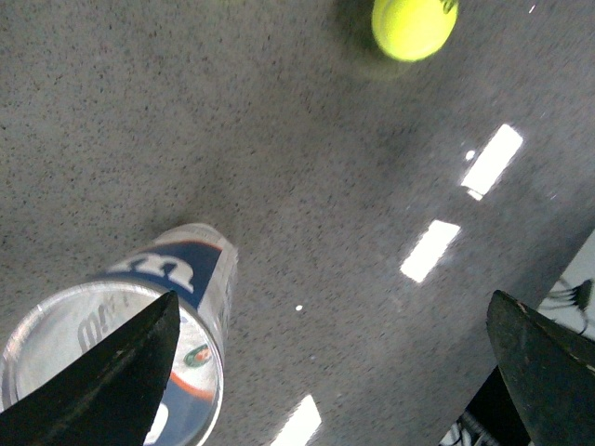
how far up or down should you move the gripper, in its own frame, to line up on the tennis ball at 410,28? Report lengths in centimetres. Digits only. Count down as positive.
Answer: -6.2
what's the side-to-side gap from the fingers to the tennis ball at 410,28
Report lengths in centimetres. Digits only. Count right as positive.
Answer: 7.5
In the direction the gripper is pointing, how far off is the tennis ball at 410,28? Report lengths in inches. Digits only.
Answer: 9.1
